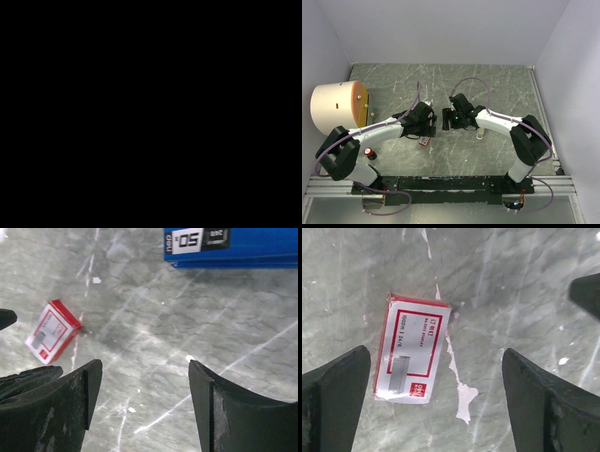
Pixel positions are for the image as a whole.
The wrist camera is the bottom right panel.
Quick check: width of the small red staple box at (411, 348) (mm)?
Close to 37 mm.
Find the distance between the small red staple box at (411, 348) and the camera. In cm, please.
Around 17.3 cm.
